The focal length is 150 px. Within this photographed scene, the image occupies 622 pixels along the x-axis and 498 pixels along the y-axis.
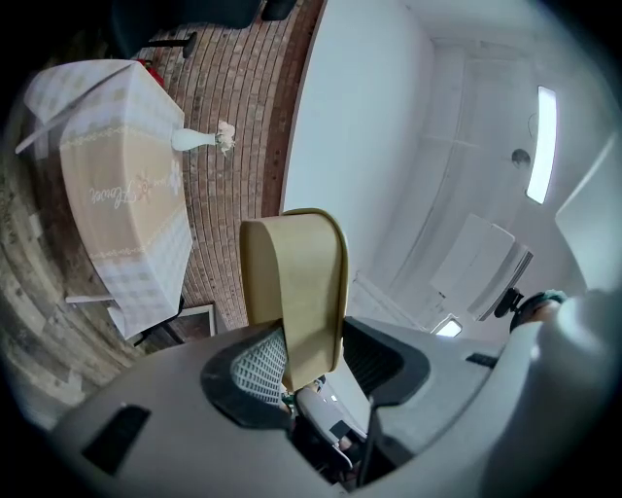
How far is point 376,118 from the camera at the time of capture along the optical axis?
1039mm

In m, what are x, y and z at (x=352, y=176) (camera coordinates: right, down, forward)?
(0.389, -0.666, 1.285)

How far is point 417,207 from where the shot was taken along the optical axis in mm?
1686

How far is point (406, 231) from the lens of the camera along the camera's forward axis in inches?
73.34

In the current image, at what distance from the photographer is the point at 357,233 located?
1779 millimetres

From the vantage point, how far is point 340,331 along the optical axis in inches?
3.73

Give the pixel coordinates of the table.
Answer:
(118,175)

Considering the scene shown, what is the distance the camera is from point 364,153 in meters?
1.20

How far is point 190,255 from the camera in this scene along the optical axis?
104.5 centimetres

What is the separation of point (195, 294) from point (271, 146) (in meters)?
1.54

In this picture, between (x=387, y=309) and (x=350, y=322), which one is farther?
(x=387, y=309)

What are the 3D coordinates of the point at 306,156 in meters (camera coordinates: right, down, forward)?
(-0.033, -0.675, 0.990)

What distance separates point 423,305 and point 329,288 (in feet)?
8.22

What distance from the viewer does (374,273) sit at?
2.41 meters

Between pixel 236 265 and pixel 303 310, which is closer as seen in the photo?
pixel 303 310

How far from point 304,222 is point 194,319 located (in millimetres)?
1984

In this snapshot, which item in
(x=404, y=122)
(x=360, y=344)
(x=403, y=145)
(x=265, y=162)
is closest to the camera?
(x=360, y=344)

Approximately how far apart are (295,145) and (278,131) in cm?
19.5
